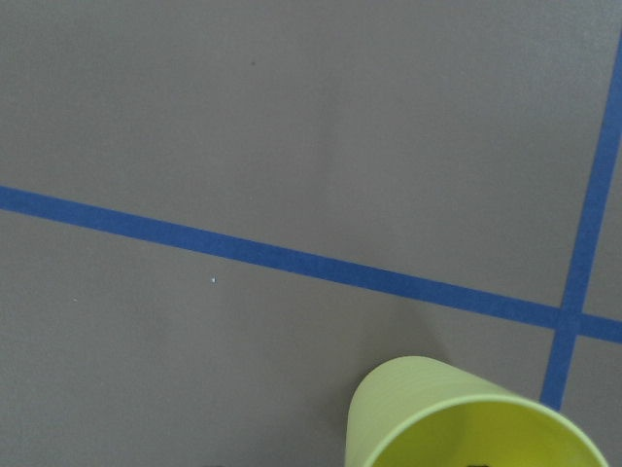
How far is point 544,341 located from point 514,162, in mm? Digits only. -> 81
Please give distance of point 82,431 from point 179,300. In mm, please. Digits only. -> 72
Using depth, how far is point 20,335 from point 270,92, in mm? Digits only. -> 153
I want to know how far point 82,431 is from the camera. In mm, please. Digits only. -> 199
Tell me the distance between the camera and point 514,162. In mm, please. Digits only. -> 201
Find the distance between point 179,300 and the camera. In mm, please. Digits only. -> 199
